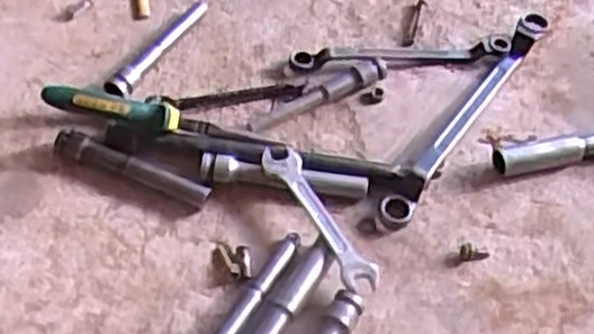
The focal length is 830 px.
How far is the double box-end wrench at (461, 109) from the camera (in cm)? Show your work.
Opposite edges: (531, 12), (377, 227)
True span across the view ~ 22.1 cm
Span in pixels = sqrt((531 - 377)**2 + (227 - 12)**2) = 264 px
Distance = focal length * true span / span in pixels = 830 * 22.1 / 264 = 69.5 cm
